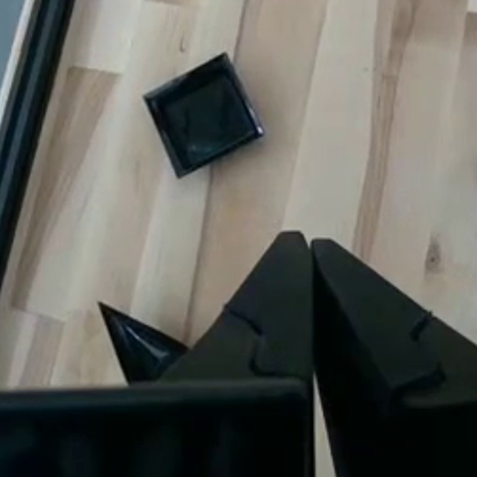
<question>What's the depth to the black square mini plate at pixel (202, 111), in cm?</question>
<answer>About 40.0 cm</answer>
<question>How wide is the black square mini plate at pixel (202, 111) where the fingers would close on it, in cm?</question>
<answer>About 6.0 cm</answer>
